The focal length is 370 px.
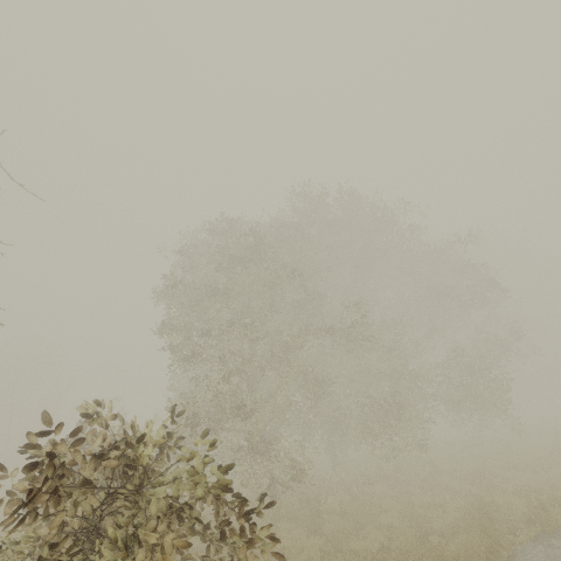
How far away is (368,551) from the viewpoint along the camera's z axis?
865cm

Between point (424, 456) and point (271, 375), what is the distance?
8157 millimetres

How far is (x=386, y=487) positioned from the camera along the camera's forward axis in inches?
561

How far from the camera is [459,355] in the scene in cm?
1846

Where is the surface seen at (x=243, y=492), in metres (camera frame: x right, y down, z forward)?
(-1.67, 8.84, 16.13)

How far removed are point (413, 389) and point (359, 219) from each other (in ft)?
29.5

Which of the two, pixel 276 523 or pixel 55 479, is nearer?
pixel 55 479

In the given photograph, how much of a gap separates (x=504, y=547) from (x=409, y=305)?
15671 mm

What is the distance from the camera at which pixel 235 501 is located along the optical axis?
15.1ft

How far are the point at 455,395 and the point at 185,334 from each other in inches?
528

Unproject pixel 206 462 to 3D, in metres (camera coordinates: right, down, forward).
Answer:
(-0.84, 1.97, 4.12)

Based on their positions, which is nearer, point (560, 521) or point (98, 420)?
point (98, 420)

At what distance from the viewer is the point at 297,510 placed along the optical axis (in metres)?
12.8

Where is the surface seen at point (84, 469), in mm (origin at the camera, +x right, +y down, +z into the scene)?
(-2090, 1987, 3879)

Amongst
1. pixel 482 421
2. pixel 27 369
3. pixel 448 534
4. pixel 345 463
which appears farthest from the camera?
pixel 27 369

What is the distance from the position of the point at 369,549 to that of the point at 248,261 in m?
8.78

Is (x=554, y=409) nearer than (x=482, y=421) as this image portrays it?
No

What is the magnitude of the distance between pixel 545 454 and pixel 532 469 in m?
4.36

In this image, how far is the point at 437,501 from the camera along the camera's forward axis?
12.2 metres

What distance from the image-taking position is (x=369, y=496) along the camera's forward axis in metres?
13.6

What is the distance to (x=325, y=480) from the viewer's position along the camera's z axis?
15.3m

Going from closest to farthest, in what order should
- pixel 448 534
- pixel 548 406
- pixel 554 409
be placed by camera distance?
pixel 448 534 < pixel 554 409 < pixel 548 406
